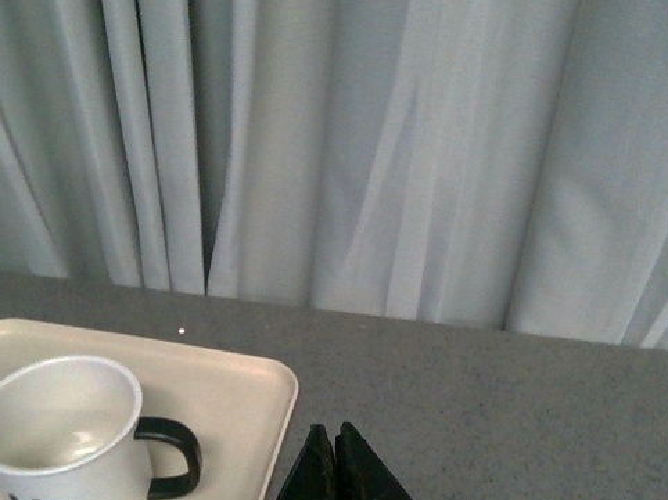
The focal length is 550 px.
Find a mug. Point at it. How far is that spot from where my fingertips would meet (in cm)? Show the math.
Where the fingertips would meet: pixel (332, 440), depth ~ 10.0 cm
Mug: pixel (58, 431), depth ~ 37.7 cm
Forward = object depth - fingertip depth = 37.7 - 10.0 = 27.7 cm
Right of the fingertips ~ -16.6 cm
Down from the fingertips ~ 5.6 cm
Distance = sqrt(forward**2 + right**2 + down**2) = sqrt(27.7**2 + (-16.6)**2 + 5.6**2) = 32.8 cm
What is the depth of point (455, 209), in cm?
46.8
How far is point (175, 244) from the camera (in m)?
0.557
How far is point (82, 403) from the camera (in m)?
0.370
